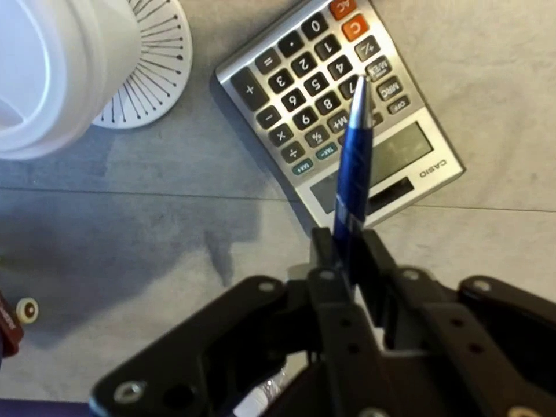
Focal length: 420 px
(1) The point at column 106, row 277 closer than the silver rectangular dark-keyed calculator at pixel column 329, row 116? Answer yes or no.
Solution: no
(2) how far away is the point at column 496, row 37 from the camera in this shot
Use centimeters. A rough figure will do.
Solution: 26 cm
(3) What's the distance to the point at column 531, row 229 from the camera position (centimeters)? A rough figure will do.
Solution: 32 cm
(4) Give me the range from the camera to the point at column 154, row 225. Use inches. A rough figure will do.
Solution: 13 in
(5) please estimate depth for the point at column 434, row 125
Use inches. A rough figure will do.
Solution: 11 in
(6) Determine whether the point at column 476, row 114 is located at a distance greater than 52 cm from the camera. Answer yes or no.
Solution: no
